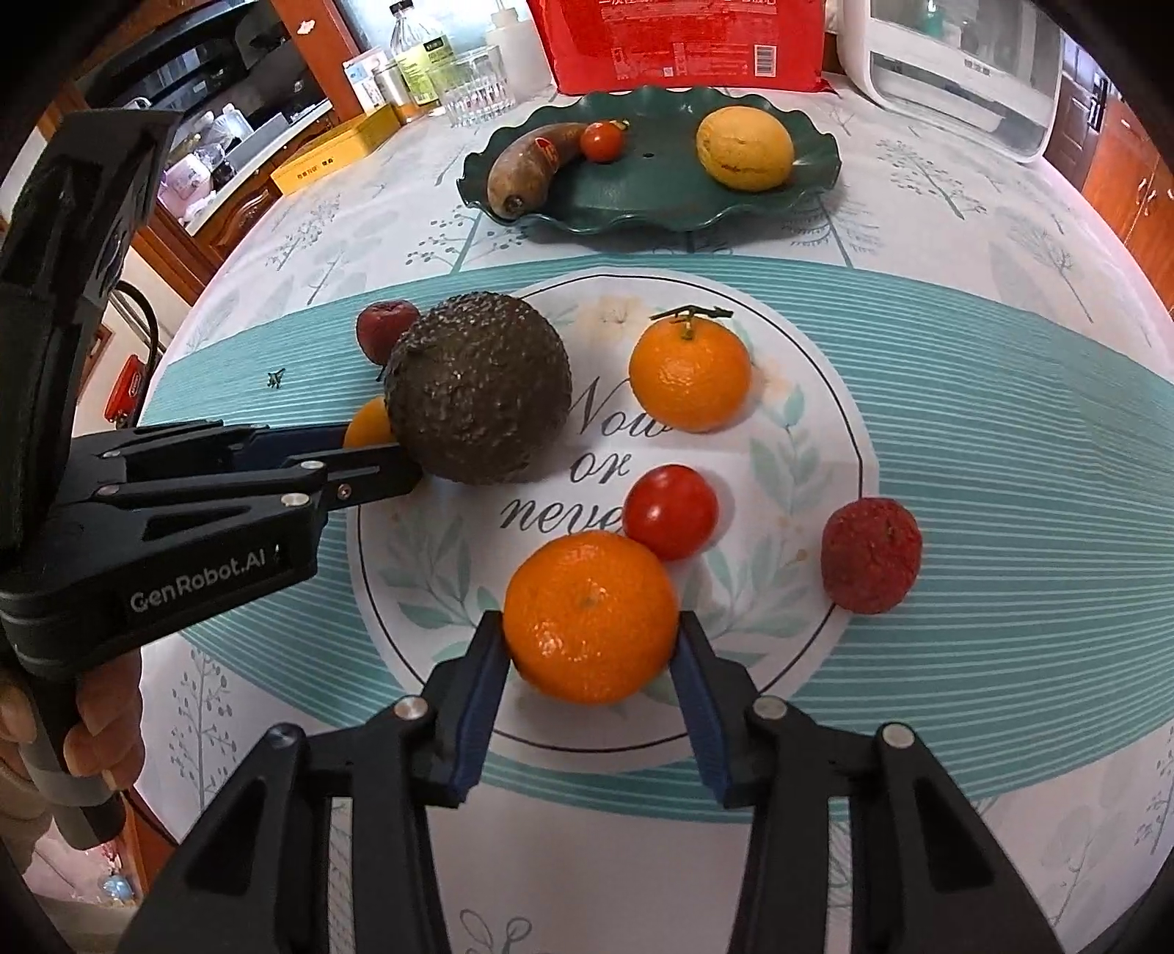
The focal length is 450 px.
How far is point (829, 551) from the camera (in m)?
0.115
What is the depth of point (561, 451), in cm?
16.0
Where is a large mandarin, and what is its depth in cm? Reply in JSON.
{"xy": [588, 616], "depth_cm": 10.1}
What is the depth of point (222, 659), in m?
0.159
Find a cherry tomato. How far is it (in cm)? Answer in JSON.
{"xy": [670, 511], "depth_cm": 12.2}
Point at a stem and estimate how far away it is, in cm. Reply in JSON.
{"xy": [687, 328], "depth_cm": 12.8}
